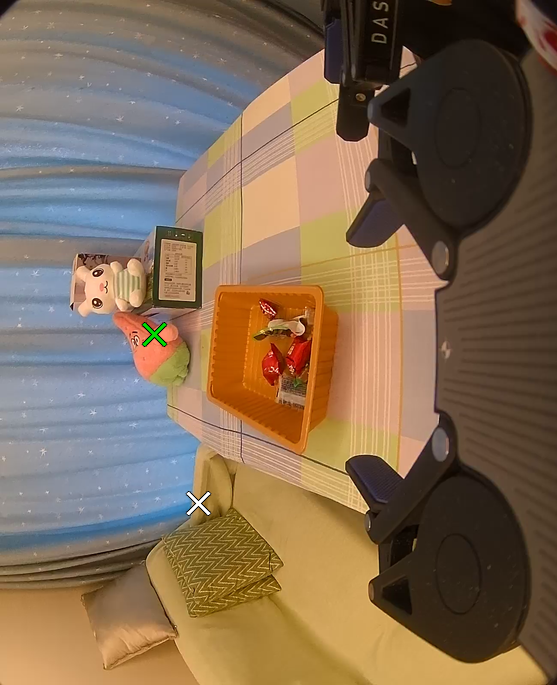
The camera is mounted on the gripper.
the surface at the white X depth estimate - 1252 millimetres.
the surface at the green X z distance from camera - 757 millimetres.
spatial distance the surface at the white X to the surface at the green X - 859 millimetres.
